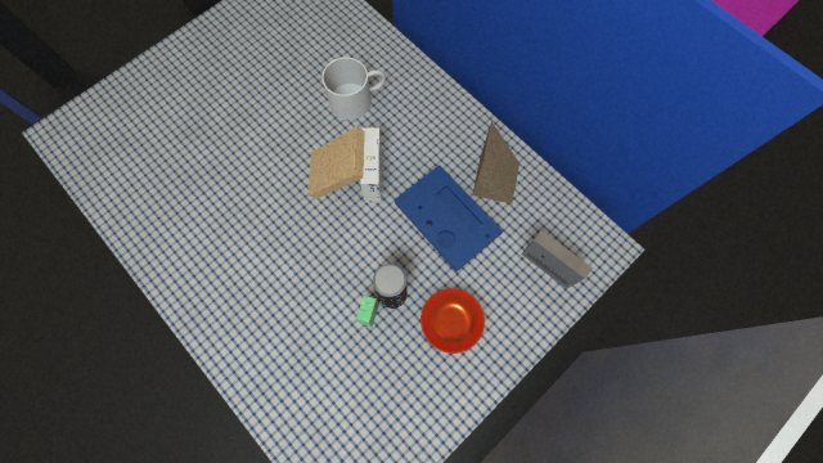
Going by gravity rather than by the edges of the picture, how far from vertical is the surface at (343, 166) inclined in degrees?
46
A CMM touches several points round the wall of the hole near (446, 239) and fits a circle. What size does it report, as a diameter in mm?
34
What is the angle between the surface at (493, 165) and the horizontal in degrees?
58
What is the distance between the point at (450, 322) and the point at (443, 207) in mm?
213
